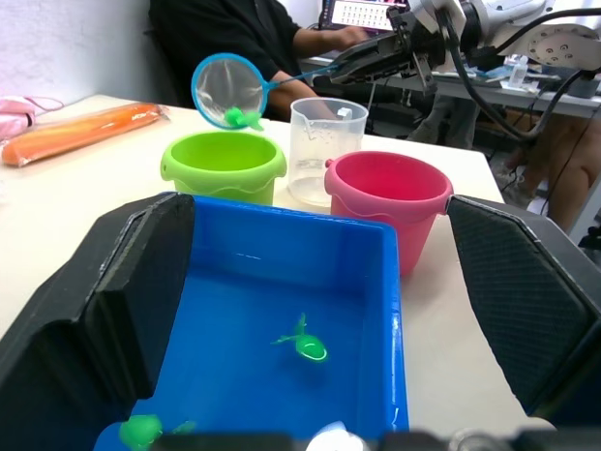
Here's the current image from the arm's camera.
closest to cam between pixel (106, 75) and pixel (488, 236)?
(1) pixel (488, 236) (2) pixel (106, 75)
1
Between pixel (133, 405) and pixel (68, 110), which is at greater depth?
(1) pixel (68, 110) (2) pixel (133, 405)
1
Depth of pixel (516, 314) from the viewer?
(1) 0.191 meters (2) 0.116 meters (3) 0.071 meters
3
